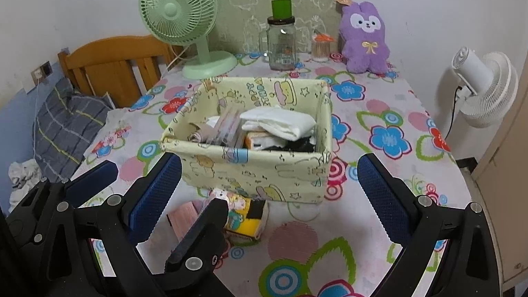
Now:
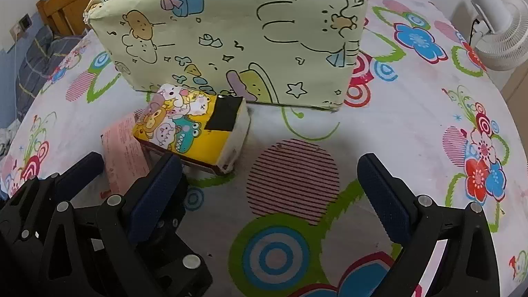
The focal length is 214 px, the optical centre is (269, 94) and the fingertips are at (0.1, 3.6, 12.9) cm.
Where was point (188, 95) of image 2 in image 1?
[232, 197]
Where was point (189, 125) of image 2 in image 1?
[236, 215]
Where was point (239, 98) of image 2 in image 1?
[263, 200]
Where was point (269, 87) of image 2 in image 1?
[280, 194]
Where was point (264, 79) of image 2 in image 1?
[277, 191]
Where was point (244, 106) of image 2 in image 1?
[266, 204]
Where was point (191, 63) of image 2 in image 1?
[235, 181]
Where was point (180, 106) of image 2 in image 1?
[228, 203]
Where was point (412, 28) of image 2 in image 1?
[386, 128]
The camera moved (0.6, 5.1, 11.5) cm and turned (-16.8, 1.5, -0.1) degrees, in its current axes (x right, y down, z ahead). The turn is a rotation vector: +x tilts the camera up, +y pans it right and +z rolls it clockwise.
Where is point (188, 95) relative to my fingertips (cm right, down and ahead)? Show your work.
Same point in image 1: (232, 197)
Lens distortion: significant, but it mostly cancels in the depth
With the camera's turn undone = (232, 197) rotated by (16.8, -1.5, 0.1) degrees = (230, 128)
Parallax in x = 230 - 188 = 42 px
Pixels from centre = 230 - 269 = -39 px
Depth = (focal length · move right - pixels from centre · move ahead) / parallax = (214 · 0.6 - (-39) · 11.5) / 42 = (128.4 - (-448.5)) / 42 = 576.9 / 42 = 13.7 cm
Right of the camera ≈ -5.5 cm
Down from the camera ≈ 0.1 cm
From the fingertips = (right, down, depth) - fingertips = (-5.5, 0.1, 13.7) - (0.1, 3.6, 12.9) = (-5.6, -3.5, 0.8) cm
If I closed now, would that point be between the fingertips? no
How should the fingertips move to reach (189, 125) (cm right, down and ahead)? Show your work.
Same point in image 1: (236, 215)
Lens distortion: significant, but it mostly cancels in the depth
With the camera's turn undone = (236, 215) rotated by (16.8, -1.5, 0.1) degrees = (234, 142)
Parallax in x = 234 - 189 = 45 px
Pixels from centre = 234 - 269 = -35 px
Depth = (focal length · move right - pixels from centre · move ahead) / parallax = (214 · 0.6 - (-35) · 11.5) / 45 = (128.4 - (-402.5)) / 45 = 530.9 / 45 = 11.8 cm
Right of the camera ≈ -4.6 cm
Down from the camera ≈ 1.8 cm
From the fingertips = (right, down, depth) - fingertips = (-4.6, 1.8, 11.8) - (0.1, 3.6, 12.9) = (-4.7, -1.8, -1.1) cm
If I closed now, would that point be between the fingertips? no
